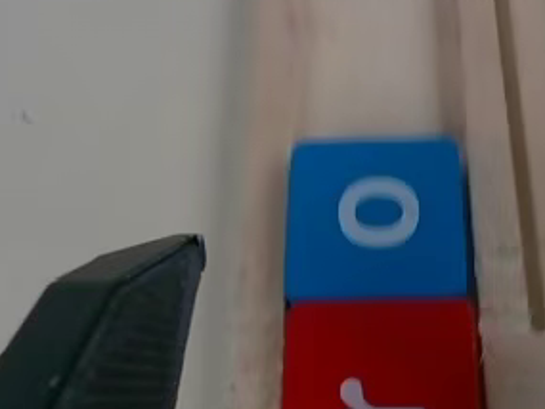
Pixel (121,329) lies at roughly 8cm from the camera.
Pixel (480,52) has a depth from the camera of 16cm.
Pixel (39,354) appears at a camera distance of 7cm.
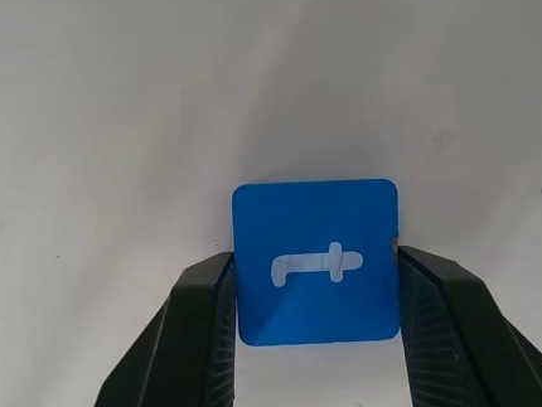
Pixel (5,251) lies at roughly 11cm from the camera.
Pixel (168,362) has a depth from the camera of 7cm.
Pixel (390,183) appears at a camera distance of 10cm.
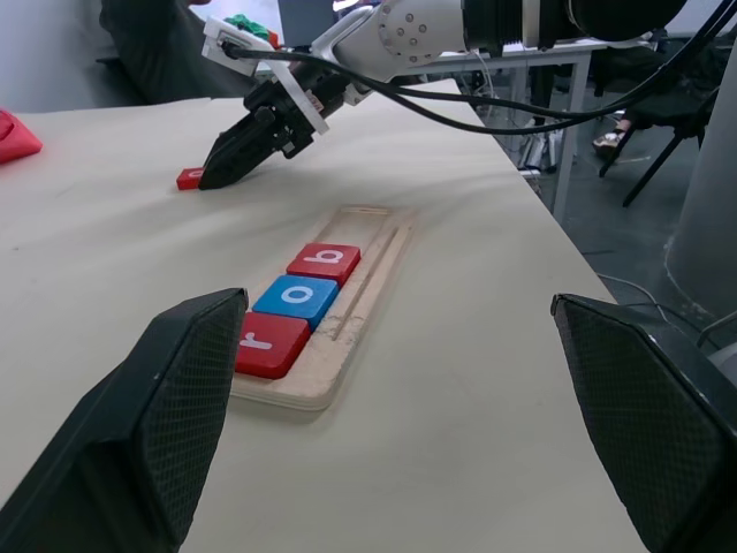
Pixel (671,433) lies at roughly 6cm from the camera.
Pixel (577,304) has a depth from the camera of 9cm.
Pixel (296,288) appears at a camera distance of 22cm.
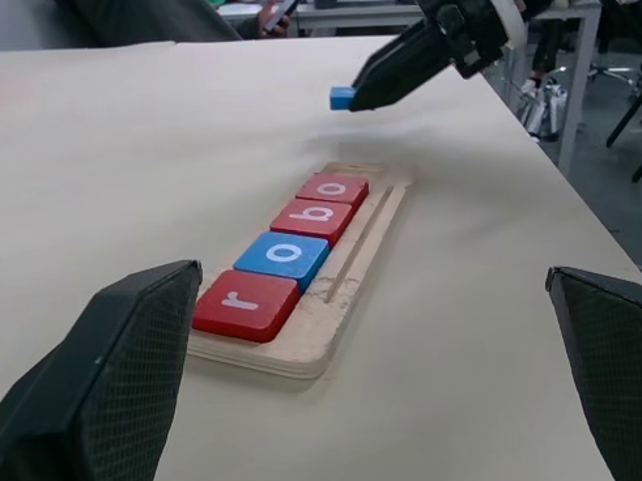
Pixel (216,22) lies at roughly 105cm from the camera.
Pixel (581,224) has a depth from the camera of 25cm.
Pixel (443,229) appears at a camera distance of 26cm.
